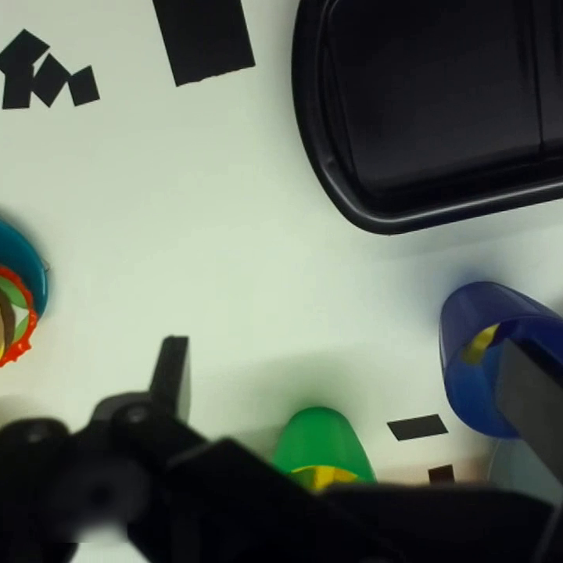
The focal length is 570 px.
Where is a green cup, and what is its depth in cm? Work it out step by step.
Pixel: (319, 439)
Edge pixels: (273, 456), (359, 442)
Size in the image = √((359 - 273)² + (456 - 442)²) = 87 px
Actual size ≈ 6.0 cm
Distance = focal length × actual size / size in the image = 570 × 6.0 / 87 = 39.3 cm
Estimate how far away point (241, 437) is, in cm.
44.1
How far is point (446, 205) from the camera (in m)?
0.328
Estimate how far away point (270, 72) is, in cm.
34.1
